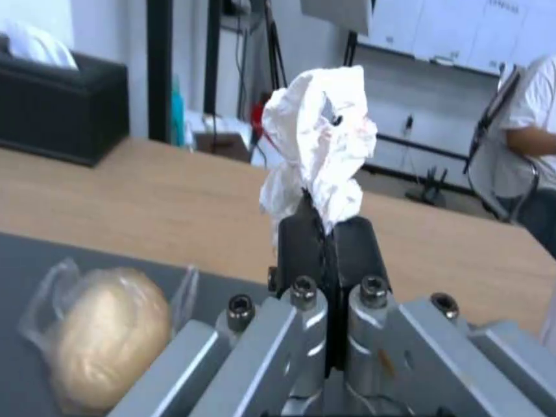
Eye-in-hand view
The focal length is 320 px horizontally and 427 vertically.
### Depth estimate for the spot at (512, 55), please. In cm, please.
237.3 cm.

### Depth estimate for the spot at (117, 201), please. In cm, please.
43.4 cm.

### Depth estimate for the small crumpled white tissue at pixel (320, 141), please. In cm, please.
12.5 cm.

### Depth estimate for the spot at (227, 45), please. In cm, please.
155.1 cm.

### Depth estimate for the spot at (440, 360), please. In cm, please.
6.5 cm.

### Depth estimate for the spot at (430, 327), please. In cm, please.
7.2 cm.

